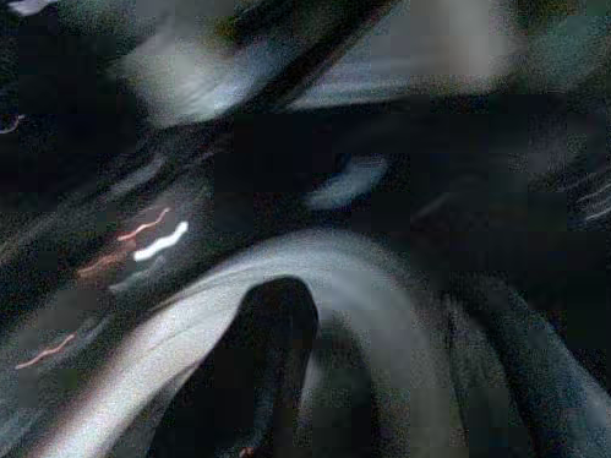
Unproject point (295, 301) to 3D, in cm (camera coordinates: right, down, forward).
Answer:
(-0.2, 1.3, 8.6)

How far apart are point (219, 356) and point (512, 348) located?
4.2 centimetres

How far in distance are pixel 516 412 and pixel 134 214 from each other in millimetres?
415

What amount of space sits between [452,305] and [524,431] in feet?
0.099

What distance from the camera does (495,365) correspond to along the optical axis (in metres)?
0.070

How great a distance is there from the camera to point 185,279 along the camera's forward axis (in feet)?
1.561

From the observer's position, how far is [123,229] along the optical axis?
1.438 feet

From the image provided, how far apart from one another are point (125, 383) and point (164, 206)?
0.552 ft

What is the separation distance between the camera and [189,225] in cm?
46.0

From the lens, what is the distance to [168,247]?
0.461 metres

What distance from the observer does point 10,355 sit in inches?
15.50

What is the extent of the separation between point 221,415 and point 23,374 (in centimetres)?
41.2

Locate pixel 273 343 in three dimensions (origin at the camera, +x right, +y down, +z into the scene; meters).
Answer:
(-0.005, 0.017, 0.075)

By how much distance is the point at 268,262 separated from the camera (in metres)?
0.453

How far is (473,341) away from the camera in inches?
3.06

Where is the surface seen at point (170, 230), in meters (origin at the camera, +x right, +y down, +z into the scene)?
(-0.120, 0.002, 0.457)

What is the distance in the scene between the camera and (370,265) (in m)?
0.379

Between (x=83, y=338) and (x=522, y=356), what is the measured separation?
0.440 metres
